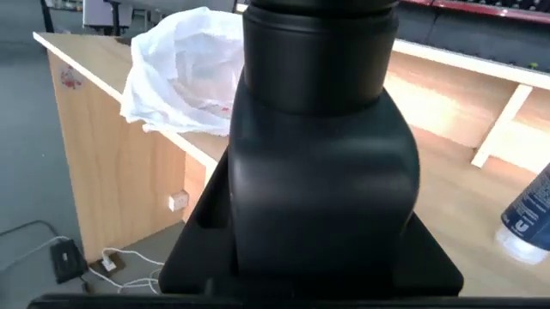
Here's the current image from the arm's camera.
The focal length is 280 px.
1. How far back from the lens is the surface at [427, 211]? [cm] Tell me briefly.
Relative to the camera, the surface at [427, 211] sits at a depth of 33.7 cm.
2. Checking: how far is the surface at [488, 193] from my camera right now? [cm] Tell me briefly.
From the viewpoint of this photo, the surface at [488, 193] is 38.4 cm away.
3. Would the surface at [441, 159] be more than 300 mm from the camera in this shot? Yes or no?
Yes
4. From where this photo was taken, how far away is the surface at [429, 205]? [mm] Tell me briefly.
The distance between the lens and the surface at [429, 205] is 347 mm.
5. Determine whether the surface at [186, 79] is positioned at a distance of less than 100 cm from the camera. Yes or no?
Yes
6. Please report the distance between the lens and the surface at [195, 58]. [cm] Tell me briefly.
The surface at [195, 58] lies at roughly 52.5 cm from the camera.
